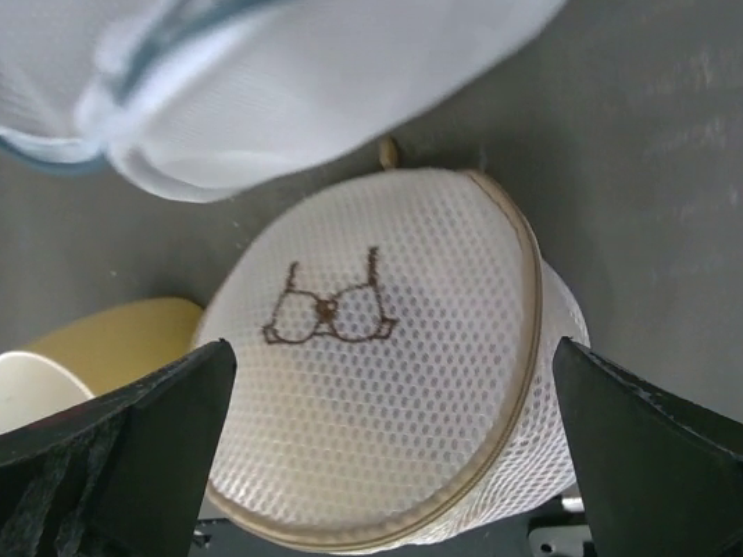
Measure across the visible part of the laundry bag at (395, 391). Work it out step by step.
True size ≈ 15.0 cm
Opposite edges: (376, 173), (410, 544)
Size in pixels = √((410 − 376)² + (544 − 173)²) = 373 px
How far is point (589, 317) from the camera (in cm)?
27.2
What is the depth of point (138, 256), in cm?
33.9
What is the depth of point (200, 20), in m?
0.125
